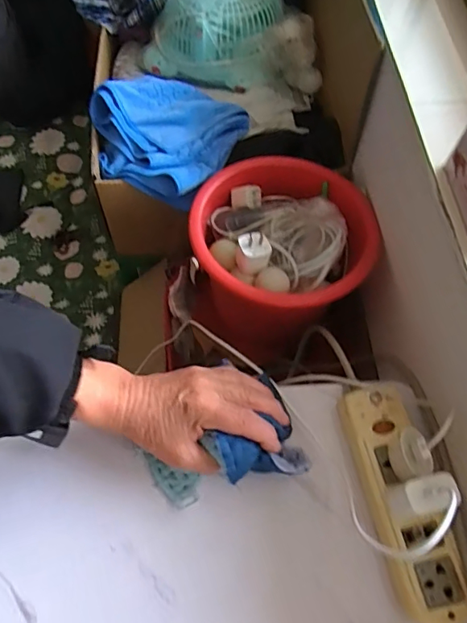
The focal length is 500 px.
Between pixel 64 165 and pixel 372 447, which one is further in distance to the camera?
pixel 64 165

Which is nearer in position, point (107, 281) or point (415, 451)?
point (415, 451)

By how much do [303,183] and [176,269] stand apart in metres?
0.23

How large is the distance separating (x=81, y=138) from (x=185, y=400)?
0.83 m

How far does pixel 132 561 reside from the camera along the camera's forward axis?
0.44 m

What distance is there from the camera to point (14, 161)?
1.03 metres

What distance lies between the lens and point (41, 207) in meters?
0.97

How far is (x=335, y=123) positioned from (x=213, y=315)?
32.1 centimetres

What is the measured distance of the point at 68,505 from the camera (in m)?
0.46

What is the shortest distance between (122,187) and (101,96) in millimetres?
132

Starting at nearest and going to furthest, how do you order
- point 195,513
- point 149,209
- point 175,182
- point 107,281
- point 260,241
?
point 195,513 < point 260,241 < point 175,182 < point 149,209 < point 107,281

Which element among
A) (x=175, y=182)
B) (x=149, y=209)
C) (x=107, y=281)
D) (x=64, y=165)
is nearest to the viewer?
(x=175, y=182)

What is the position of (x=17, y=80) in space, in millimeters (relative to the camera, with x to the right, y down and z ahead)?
(-475, -509, 1055)

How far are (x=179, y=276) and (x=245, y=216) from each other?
0.16 m

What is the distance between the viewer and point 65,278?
90.6 centimetres

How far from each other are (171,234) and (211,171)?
137mm

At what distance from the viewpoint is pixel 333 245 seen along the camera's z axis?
1.841ft

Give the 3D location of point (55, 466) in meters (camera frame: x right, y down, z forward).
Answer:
(-0.163, 0.141, 0.465)

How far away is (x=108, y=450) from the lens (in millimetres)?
472

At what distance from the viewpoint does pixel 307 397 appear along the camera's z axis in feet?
1.68

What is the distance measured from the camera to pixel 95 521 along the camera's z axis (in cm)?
45.5

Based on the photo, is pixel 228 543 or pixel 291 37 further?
pixel 291 37

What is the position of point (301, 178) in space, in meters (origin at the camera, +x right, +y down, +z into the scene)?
(0.086, -0.170, 0.632)
